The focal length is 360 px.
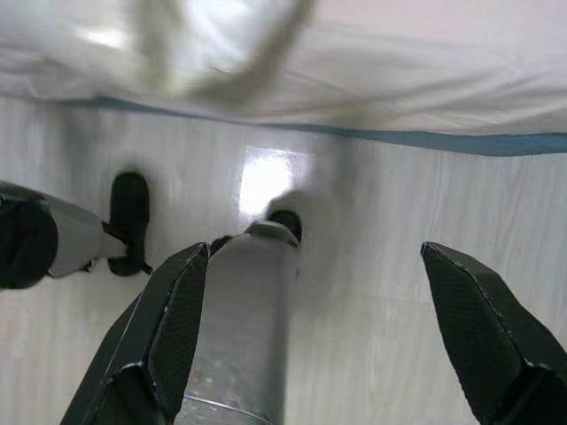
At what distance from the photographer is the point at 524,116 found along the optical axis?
29.8 centimetres

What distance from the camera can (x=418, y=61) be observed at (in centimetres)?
25.5

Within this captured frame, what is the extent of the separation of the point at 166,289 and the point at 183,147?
1.927 ft

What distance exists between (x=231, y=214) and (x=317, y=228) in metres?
0.156

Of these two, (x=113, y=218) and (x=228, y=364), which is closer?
(x=228, y=364)

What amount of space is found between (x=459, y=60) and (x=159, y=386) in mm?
272

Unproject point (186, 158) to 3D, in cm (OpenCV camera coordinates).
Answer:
(-16.9, -9.3, 63.8)

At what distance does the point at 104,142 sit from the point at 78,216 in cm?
26.7

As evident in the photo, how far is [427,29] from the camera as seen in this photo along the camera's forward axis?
0.244 m

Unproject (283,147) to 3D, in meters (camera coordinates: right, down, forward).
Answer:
(0.003, -0.110, 0.627)

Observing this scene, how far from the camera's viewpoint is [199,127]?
2.062ft

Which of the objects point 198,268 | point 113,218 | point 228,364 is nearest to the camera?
point 198,268

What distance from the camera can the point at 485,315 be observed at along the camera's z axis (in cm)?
7.8

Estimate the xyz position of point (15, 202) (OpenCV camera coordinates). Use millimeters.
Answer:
(-236, -8, 320)

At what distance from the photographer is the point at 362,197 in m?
0.635

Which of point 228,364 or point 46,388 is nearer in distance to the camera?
point 228,364

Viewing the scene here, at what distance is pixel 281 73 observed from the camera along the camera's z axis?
10.95 inches

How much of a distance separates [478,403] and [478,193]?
2.052 ft

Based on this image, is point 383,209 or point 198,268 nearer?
point 198,268

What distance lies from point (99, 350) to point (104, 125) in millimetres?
654

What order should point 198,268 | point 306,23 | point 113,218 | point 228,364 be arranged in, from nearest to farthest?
point 198,268 < point 228,364 < point 306,23 < point 113,218

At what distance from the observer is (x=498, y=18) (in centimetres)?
23.4

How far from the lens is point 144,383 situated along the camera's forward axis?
0.069 meters
